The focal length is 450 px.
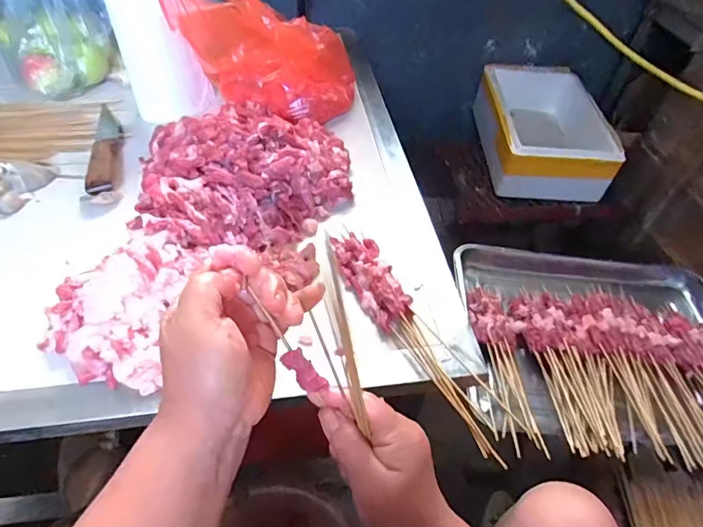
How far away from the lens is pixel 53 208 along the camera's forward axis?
0.568 meters

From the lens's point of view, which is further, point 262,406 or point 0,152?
point 0,152

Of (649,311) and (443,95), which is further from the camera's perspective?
(443,95)

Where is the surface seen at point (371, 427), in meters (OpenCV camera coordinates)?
(0.014, 0.116, 0.319)

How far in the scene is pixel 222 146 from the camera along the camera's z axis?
0.561m

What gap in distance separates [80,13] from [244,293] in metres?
0.697

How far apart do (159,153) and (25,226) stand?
0.182 meters

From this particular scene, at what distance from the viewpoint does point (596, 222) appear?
1095 mm

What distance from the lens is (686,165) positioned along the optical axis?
2.805ft

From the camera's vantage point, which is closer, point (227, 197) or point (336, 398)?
point (336, 398)

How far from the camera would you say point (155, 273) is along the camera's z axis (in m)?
0.451

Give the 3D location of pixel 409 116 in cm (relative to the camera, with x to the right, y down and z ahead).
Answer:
(15.4, -39.4, 121.3)

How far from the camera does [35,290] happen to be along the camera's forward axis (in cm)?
48.7

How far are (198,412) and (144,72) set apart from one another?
581 mm

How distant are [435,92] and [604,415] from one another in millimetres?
864

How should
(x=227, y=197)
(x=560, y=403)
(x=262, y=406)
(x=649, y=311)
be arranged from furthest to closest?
(x=649, y=311), (x=560, y=403), (x=227, y=197), (x=262, y=406)

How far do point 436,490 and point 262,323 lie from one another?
0.571ft

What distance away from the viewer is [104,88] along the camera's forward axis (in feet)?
2.508

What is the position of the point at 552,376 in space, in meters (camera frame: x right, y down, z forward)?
(0.279, 0.157, 0.631)

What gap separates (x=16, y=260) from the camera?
1.682 feet

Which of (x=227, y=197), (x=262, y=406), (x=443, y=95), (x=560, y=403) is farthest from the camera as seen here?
(x=443, y=95)

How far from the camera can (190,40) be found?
57.1 centimetres

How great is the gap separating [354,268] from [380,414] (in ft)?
0.685
